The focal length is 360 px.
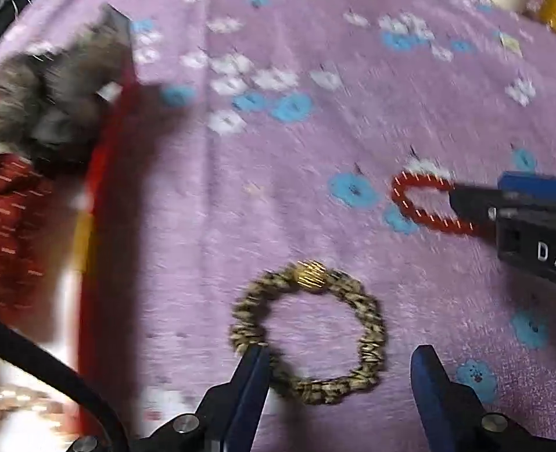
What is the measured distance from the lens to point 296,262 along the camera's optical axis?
0.530 ft

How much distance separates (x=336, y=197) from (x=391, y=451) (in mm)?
124

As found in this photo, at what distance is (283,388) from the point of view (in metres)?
0.133

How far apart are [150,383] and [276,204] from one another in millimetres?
102

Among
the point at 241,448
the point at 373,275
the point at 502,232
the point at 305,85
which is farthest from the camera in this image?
the point at 305,85

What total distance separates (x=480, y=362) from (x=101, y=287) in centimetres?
18.1

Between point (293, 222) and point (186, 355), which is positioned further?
point (293, 222)

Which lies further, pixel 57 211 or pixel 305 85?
pixel 305 85

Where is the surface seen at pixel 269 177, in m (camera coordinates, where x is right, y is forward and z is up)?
(-0.005, 0.185, 0.025)

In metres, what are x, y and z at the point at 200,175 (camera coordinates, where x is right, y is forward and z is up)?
(-0.041, 0.184, 0.027)

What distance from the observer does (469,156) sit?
205 mm

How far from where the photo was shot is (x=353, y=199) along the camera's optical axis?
0.592 feet

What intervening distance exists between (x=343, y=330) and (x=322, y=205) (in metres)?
0.064

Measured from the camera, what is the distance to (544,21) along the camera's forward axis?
37.7cm

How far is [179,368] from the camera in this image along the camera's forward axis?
0.135 meters

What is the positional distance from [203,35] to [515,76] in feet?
0.945

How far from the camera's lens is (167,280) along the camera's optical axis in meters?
0.155

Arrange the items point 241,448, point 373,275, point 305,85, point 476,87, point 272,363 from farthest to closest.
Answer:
point 476,87 > point 305,85 > point 373,275 > point 272,363 > point 241,448

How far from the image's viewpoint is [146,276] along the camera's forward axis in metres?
0.155

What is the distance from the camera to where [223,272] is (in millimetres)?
158

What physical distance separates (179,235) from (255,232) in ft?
0.120

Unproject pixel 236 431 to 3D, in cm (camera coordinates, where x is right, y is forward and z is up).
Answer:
(-1.2, 7.8, -5.0)
